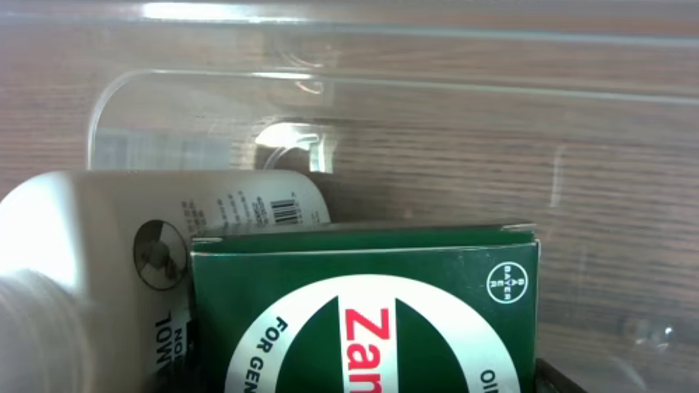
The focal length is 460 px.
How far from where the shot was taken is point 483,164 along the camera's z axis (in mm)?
150

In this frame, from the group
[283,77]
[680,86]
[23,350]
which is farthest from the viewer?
[283,77]

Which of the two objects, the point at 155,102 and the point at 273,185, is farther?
the point at 155,102

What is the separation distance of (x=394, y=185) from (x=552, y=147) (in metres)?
0.054

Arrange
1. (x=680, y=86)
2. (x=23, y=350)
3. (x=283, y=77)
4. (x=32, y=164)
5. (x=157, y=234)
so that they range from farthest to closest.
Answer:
1. (x=32, y=164)
2. (x=283, y=77)
3. (x=680, y=86)
4. (x=157, y=234)
5. (x=23, y=350)

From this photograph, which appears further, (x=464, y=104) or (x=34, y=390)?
(x=464, y=104)

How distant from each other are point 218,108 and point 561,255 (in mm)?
138

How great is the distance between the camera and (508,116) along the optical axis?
14.7 cm

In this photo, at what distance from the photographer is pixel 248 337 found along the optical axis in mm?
79

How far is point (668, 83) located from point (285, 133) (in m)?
0.128

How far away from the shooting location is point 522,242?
0.244ft

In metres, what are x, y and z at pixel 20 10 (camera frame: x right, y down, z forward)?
(-0.147, -0.083, 0.215)

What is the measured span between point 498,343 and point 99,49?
0.202 metres

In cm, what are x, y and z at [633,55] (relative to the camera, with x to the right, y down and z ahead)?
(8.7, -4.3, 13.3)

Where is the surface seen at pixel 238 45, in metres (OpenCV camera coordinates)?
(-0.042, -0.058, 0.179)

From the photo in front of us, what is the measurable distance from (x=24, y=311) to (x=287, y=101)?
0.388 ft

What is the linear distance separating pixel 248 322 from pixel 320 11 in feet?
0.410

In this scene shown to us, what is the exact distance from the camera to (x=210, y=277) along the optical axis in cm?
7.9

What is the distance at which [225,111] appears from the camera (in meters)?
0.183

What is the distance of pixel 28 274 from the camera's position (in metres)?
0.075

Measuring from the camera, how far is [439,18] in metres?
0.153

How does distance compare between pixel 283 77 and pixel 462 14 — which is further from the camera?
pixel 283 77

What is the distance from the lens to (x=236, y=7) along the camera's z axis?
0.584 feet
